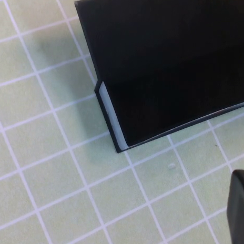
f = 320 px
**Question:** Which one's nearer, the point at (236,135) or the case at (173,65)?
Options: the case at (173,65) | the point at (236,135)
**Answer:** the case at (173,65)

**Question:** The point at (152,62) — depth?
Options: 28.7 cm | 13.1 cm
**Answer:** 28.7 cm

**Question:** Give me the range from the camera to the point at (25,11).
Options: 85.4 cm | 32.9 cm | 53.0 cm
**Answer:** 32.9 cm

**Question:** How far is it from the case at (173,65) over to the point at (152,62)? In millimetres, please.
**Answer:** 21 mm

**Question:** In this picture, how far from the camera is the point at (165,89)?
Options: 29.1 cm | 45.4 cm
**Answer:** 29.1 cm

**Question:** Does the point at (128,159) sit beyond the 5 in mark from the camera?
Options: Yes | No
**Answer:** Yes

